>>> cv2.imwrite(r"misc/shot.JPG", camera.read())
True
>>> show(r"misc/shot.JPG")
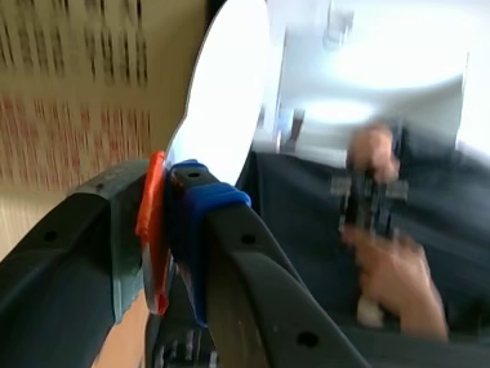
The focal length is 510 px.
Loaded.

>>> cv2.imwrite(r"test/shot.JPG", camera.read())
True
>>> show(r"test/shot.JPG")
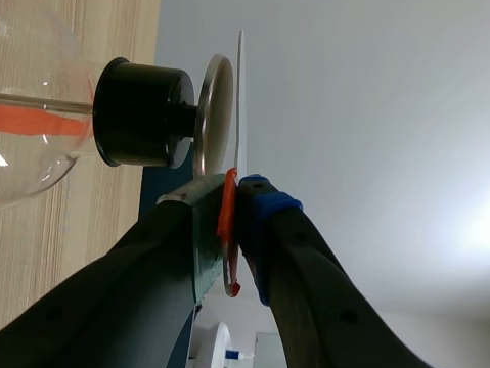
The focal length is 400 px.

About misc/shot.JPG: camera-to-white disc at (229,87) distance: 16 cm
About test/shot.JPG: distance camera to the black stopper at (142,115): 14 cm
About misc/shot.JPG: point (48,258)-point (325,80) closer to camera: point (48,258)
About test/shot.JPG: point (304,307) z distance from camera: 7 cm
